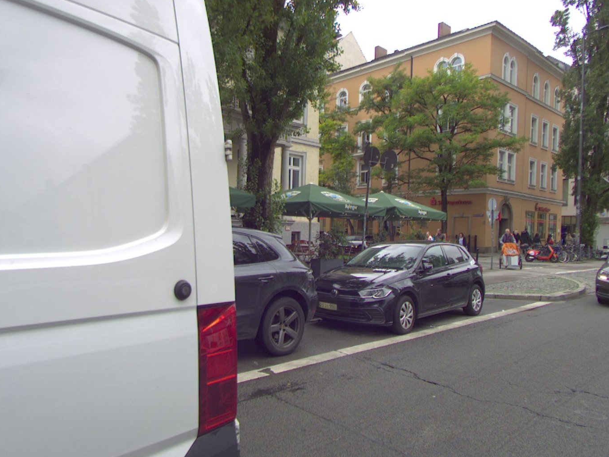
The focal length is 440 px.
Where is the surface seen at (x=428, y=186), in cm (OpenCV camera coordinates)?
(1044, -339, 3865)

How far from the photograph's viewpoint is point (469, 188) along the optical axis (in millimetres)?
35856

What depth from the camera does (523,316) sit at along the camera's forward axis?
28.5 ft

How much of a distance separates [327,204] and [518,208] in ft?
102

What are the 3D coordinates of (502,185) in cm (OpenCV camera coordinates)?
(1559, -324, 3647)

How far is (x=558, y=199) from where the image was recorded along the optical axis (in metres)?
45.3

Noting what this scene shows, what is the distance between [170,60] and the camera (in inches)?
47.8

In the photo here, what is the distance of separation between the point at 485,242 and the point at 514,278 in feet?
69.2

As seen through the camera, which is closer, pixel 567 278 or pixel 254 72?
pixel 254 72

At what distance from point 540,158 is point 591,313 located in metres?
37.2

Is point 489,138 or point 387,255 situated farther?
point 489,138

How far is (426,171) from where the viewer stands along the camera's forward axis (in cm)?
3880

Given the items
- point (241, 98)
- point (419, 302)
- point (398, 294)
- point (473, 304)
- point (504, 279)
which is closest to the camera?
point (241, 98)

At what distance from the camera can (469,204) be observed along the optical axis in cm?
3609

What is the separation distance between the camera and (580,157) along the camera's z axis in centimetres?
3209

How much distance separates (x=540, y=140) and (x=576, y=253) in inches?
701

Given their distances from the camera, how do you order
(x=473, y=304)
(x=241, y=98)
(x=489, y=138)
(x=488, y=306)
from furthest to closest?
(x=489, y=138) → (x=488, y=306) → (x=473, y=304) → (x=241, y=98)

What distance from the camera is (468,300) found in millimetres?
8525

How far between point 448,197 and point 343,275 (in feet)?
94.1

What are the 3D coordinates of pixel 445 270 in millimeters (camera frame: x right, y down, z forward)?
(2433, 711, 7908)

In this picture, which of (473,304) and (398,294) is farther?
(473,304)

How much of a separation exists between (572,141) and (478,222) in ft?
26.3

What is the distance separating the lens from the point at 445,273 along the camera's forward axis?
7.88m
